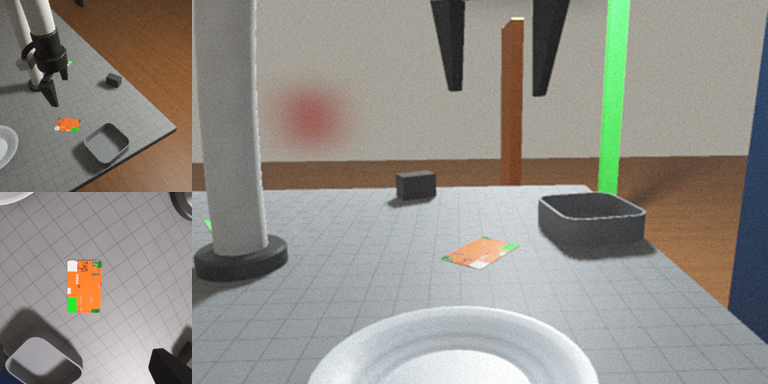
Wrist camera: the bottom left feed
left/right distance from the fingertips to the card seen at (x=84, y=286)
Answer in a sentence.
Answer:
It's 0.8 cm right.
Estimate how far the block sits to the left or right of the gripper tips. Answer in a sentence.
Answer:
It's 22.7 cm right.
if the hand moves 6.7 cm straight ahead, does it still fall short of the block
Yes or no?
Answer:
Yes
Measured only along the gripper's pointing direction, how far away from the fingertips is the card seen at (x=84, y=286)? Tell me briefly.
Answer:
17.7 cm or so.
